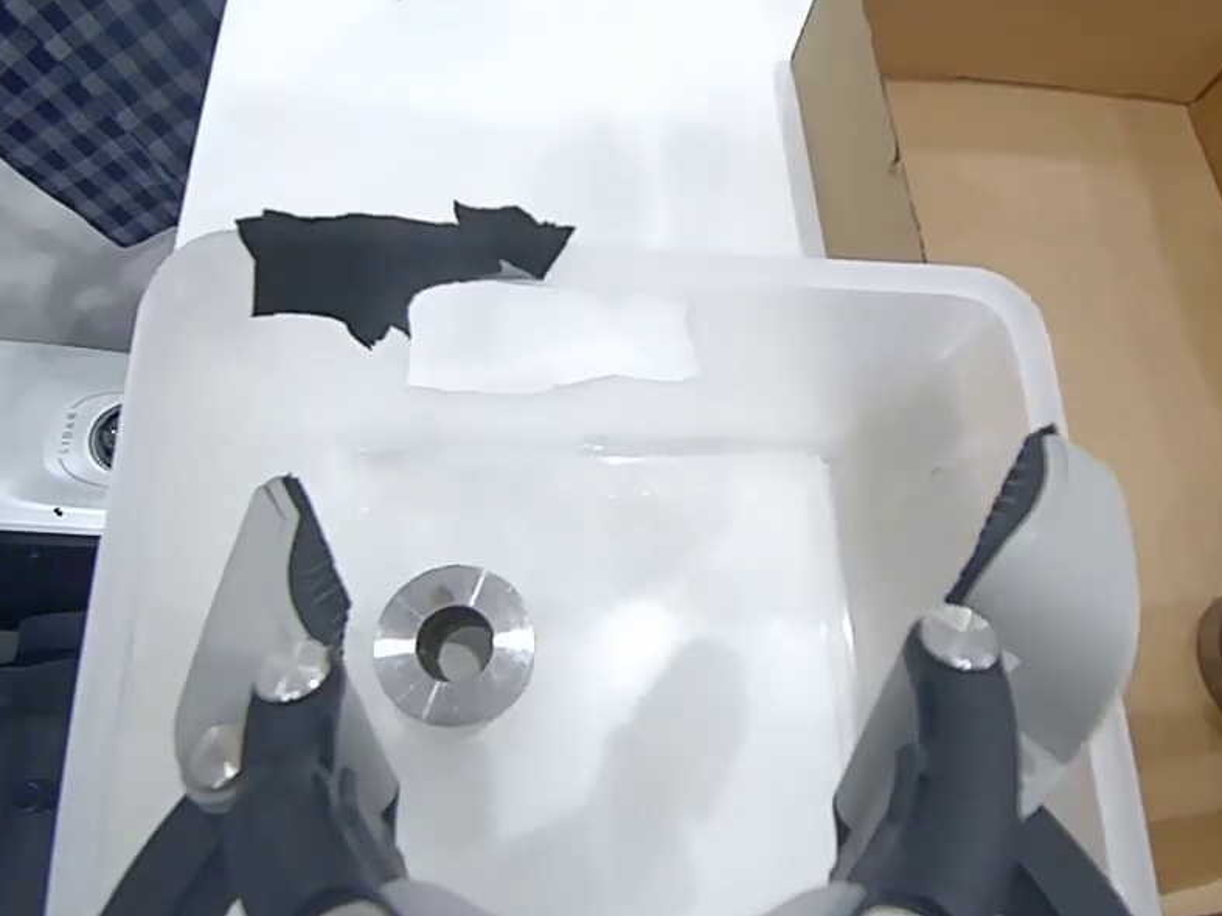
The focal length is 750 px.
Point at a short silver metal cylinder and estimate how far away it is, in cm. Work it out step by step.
Pixel: (452, 645)
Endpoints: (373, 645), (534, 645)
Span in the image = 534 − 373 = 161 px
True span ≈ 3.8 cm
Depth = focal length × true span / span in the image = 750 × 3.8 / 161 = 17.7 cm
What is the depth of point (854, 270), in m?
0.173
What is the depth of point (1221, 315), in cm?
31.0
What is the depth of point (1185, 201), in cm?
32.9
